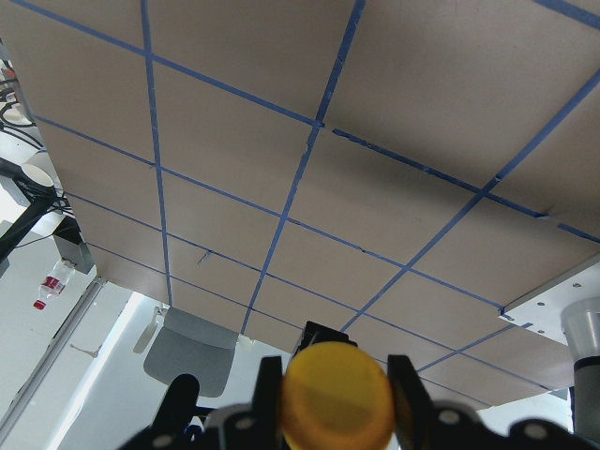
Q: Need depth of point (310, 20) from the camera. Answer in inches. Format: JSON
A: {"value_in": 18.2}
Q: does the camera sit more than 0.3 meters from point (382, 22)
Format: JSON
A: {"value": true}
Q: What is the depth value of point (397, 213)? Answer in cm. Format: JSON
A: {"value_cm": 67.6}
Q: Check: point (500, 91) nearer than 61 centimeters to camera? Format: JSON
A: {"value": true}
